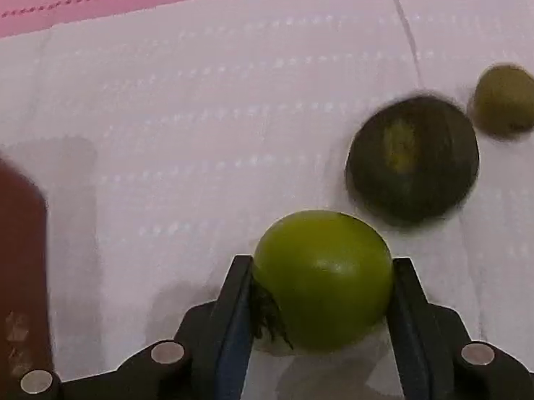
Going by the photo, to move the dark fruit at (412, 167) to where the green tomato at (324, 268) is, would you go right or left? Format: JSON
=> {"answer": "left"}
Is the dark fruit at (412, 167) narrow enough for a 0.9 in grip? Format: JSON
=> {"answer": false}
To be placed on the dark fruit at (412, 167), does the green tomato at (324, 268) have to go down or up in the frame? Format: JSON
=> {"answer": "up"}
